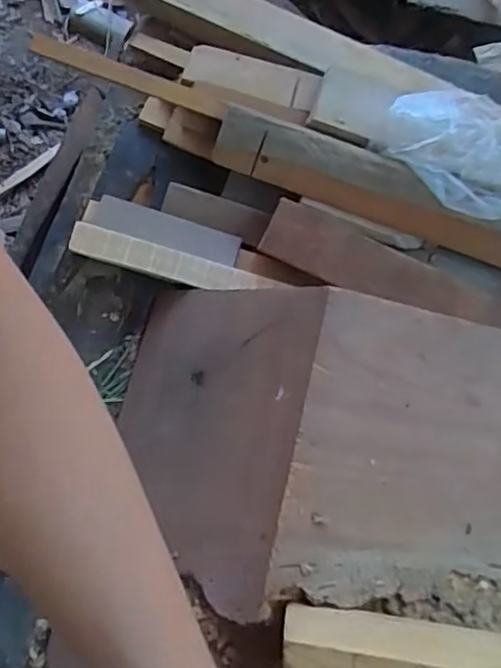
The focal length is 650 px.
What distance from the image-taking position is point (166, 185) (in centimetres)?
60.7

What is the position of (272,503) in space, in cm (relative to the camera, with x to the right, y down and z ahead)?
(1.3, 10.7, 44.2)

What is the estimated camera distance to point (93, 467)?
0.262 metres

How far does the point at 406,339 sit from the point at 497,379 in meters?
0.064

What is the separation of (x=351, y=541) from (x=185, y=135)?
0.376 m

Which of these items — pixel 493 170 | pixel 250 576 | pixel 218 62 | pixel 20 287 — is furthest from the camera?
pixel 218 62

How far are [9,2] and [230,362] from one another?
1.208 metres

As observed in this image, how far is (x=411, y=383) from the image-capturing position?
0.452m

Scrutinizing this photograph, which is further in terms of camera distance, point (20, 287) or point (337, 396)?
point (337, 396)

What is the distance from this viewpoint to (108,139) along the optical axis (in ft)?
2.088

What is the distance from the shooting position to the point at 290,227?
564 mm

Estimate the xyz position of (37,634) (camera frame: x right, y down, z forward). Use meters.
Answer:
(-0.176, 0.241, 0.558)

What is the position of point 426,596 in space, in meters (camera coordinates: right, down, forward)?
(0.106, 0.156, 0.428)

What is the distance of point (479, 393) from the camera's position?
17.76 inches

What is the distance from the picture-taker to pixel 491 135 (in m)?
0.555

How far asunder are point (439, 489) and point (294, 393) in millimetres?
109

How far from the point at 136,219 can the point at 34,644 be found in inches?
14.41

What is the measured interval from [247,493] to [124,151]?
358 mm

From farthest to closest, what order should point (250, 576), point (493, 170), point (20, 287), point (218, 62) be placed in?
point (218, 62) → point (493, 170) → point (250, 576) → point (20, 287)

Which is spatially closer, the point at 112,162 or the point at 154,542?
the point at 154,542

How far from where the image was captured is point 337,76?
0.576m

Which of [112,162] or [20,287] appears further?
[112,162]

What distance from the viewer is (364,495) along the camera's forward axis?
0.434 m
